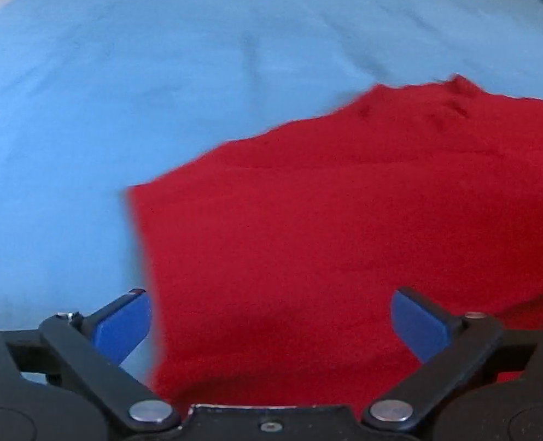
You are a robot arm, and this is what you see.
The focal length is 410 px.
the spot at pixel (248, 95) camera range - 13.3 inches
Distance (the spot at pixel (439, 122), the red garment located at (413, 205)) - 3.9 inches
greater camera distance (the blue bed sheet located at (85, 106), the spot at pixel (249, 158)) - the blue bed sheet located at (85, 106)
